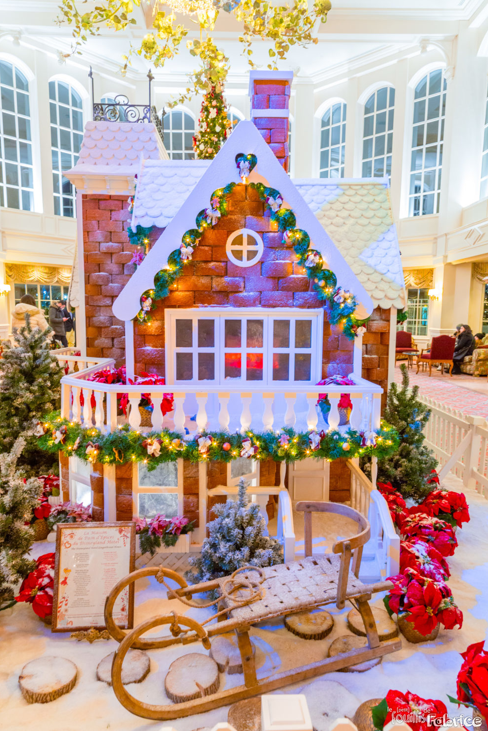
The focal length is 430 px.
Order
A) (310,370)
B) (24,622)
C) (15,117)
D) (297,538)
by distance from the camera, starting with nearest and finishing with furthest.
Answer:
(24,622)
(297,538)
(310,370)
(15,117)

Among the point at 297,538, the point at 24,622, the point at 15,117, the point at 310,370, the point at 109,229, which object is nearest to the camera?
the point at 24,622

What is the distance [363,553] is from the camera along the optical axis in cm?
383

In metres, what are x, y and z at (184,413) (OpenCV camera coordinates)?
(-0.65, 0.52, 4.74)

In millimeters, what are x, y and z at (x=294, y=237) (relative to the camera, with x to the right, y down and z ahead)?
(518, -1304, 4416)

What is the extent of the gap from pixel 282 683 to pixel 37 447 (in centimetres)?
368

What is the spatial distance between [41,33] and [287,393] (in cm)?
1520

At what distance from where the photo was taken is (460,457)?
5607mm

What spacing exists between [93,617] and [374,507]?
7.89 ft

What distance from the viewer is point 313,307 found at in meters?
4.73

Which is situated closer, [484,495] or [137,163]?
[484,495]

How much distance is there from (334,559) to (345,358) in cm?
225

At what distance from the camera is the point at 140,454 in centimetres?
372

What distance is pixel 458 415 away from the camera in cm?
577

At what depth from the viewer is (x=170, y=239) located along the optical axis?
4.32 m

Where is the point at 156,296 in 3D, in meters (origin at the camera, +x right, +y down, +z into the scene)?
(-0.90, -0.72, 4.46)

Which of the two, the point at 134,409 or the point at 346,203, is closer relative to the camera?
the point at 134,409

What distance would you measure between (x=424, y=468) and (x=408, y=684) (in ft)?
8.29

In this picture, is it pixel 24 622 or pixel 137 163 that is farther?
pixel 137 163

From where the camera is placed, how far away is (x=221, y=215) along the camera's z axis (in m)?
4.50

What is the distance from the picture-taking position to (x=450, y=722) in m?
1.89

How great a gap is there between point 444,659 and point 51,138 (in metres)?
17.0

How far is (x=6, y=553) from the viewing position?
3.04 metres
